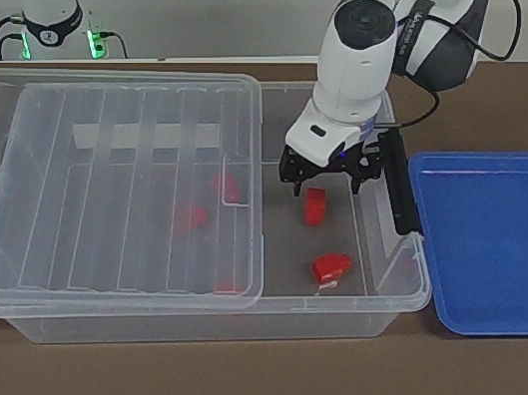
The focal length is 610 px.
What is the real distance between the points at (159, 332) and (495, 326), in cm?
49.6
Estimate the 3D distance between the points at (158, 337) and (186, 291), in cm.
18.3
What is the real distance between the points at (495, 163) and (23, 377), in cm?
84.4
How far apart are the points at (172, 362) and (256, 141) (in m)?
0.34
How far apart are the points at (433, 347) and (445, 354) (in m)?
0.02
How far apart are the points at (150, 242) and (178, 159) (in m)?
0.14
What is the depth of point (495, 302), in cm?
94.3
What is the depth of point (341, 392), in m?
0.87
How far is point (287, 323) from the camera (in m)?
0.92
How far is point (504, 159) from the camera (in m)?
1.08
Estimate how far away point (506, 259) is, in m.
0.99
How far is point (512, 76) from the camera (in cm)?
123.7
